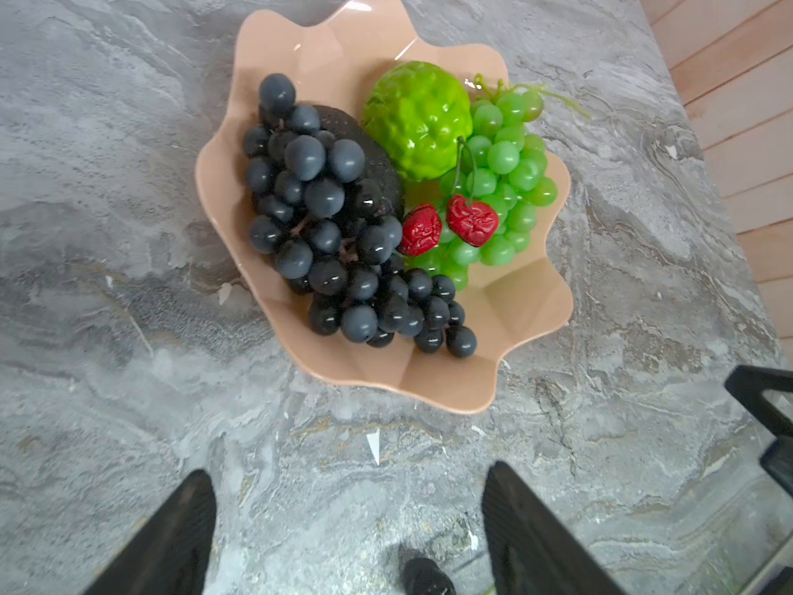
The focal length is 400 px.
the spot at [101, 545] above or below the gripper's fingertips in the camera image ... below
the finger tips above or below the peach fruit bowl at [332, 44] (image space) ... below
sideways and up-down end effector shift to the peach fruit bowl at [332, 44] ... 1 centimetre to the left; 9 centimetres up
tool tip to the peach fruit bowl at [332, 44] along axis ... 24 centimetres
